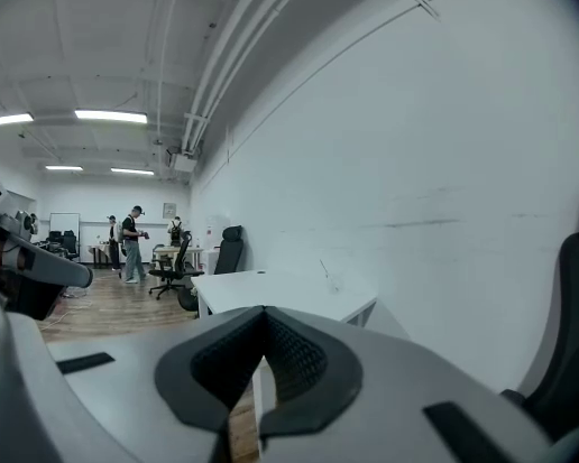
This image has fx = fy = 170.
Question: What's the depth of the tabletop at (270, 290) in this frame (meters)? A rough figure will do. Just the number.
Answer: 0.82

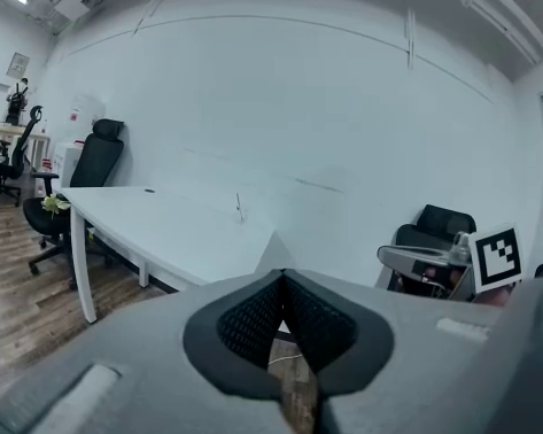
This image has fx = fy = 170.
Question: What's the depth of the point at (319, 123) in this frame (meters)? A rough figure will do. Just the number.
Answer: 0.85

